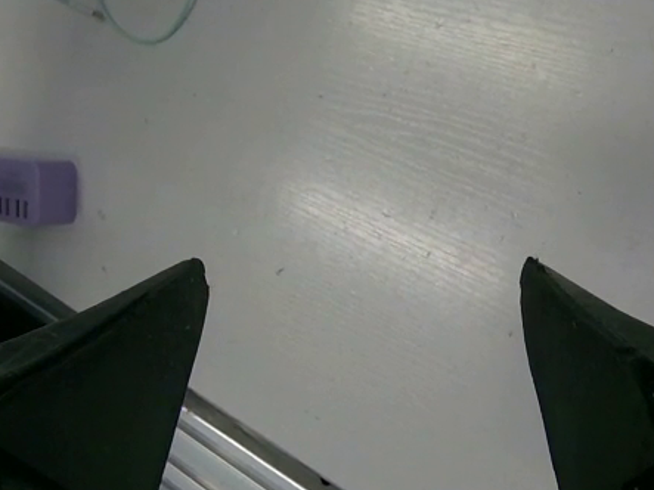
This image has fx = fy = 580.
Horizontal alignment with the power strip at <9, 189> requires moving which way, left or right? The side of the gripper that the power strip at <9, 189> is on is the left.
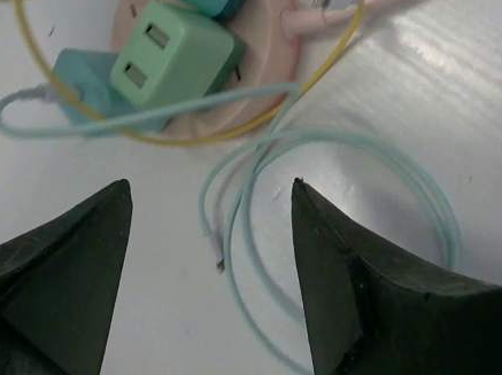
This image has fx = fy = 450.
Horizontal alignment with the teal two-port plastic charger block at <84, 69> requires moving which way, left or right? The side of the gripper that the teal two-port plastic charger block at <84, 69> is on is the left.
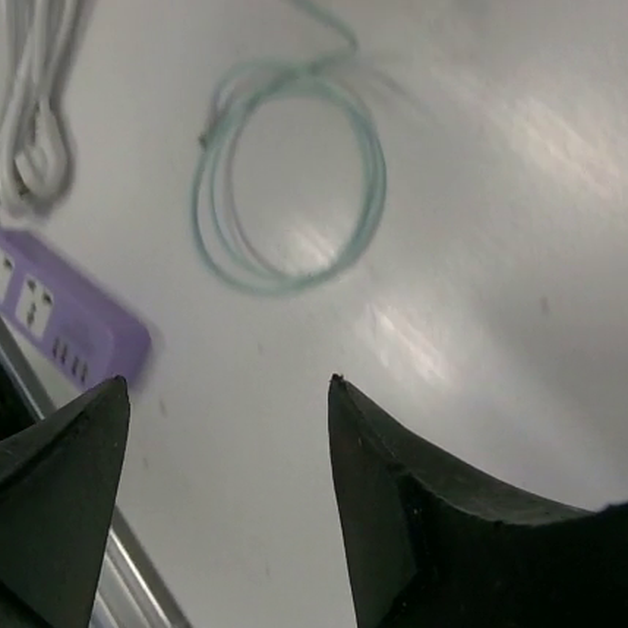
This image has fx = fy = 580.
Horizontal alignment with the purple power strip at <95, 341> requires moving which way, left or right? The side of the gripper that the purple power strip at <95, 341> is on is the left.
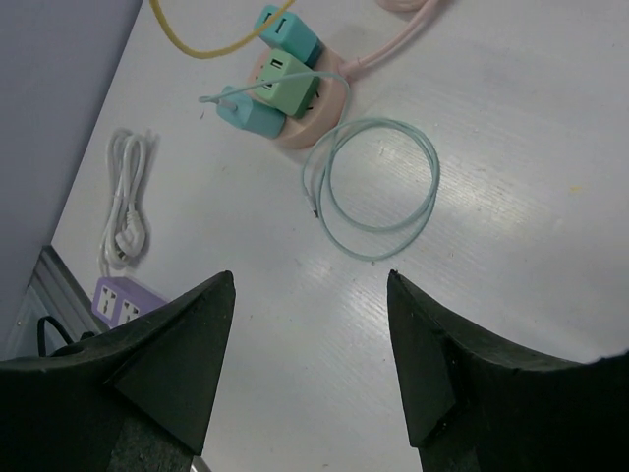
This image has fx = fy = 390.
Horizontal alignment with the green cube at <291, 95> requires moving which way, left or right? The side of the gripper that the green cube at <291, 95> is on is the left.
